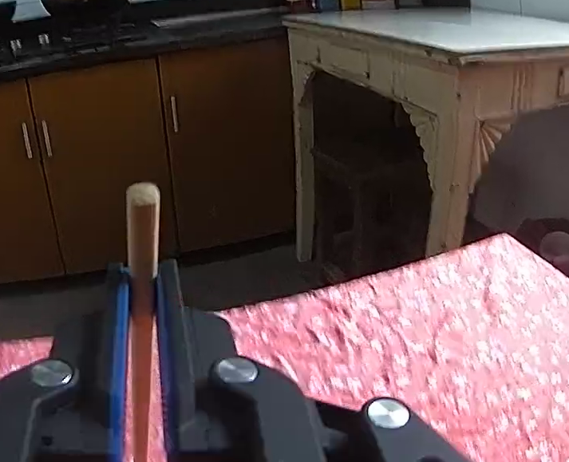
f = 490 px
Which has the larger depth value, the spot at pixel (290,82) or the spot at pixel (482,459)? The spot at pixel (290,82)
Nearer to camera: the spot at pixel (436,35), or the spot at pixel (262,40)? The spot at pixel (436,35)
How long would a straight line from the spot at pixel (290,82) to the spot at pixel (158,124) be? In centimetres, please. 43 cm
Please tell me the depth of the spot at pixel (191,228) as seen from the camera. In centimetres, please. 157 cm
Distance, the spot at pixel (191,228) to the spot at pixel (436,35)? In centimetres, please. 99 cm
